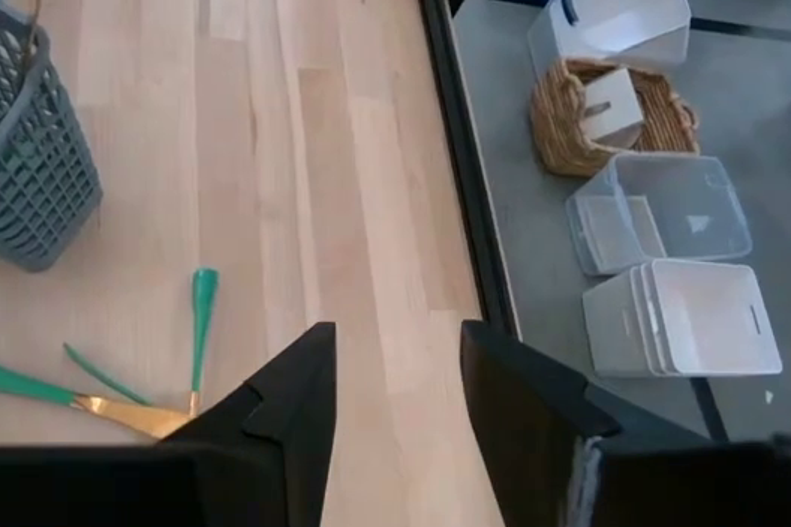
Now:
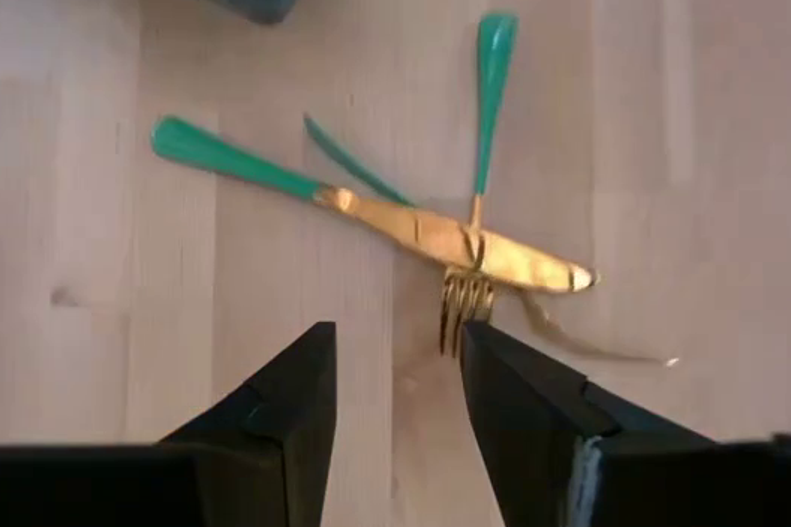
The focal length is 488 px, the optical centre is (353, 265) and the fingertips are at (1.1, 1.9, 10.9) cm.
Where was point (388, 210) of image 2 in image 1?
[130, 409]
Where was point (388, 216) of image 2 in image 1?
[130, 413]
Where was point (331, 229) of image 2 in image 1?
[85, 426]
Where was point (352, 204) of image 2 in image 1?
[101, 406]
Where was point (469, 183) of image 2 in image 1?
[189, 385]
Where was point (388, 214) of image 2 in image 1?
[130, 412]
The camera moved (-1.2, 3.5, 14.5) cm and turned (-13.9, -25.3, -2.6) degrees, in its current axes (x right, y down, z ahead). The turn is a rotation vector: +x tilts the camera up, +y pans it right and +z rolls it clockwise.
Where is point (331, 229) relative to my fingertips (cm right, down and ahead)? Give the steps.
Same point in image 1: (85, 426)
Lens distortion: too large to triangulate
Depth ≈ 24.9 cm
Right of the camera = (x - centre x) · depth / focal length = (331 - 353) · 24.9 / 488 = -1.1 cm
Down from the camera = (y - centre y) · depth / focal length = (229 - 265) · 24.9 / 488 = -1.8 cm
Offset = (right, down, depth) - fingertips = (-1.1, -1.8, 24.9) - (1.1, 1.9, 10.9) = (-2.2, -3.7, 14.0) cm
Would the fingertips close on that exact spot? no
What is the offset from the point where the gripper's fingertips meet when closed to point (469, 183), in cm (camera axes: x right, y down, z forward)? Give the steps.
Same point in image 1: (189, 385)
Lens distortion: small
With the camera's turn undone = (189, 385) rotated by (13.9, 25.3, 2.6) degrees = (411, 258)
Parallax in y = 258 - 183 = 75 px
Pixels from centre = 258 - 265 = -7 px
Depth = (focal length · move down - pixels from centre · move ahead) / parallax = (488 · 3.5 - (-7) · 14.5) / 75 = (1708 - (-101.5)) / 75 = 1809.5 / 75 = 24.1 cm
Right of the camera = (x - centre x) · depth / focal length = (469 - 353) · 24.1 / 488 = 5.7 cm
Down from the camera = (y - centre y) · depth / focal length = (183 - 265) · 24.1 / 488 = -4.0 cm
Offset = (right, down, depth) - fingertips = (5.7, -4.0, 24.1) - (1.1, 1.9, 10.9) = (4.6, -5.9, 13.2) cm
Would the fingertips close on that exact spot? no
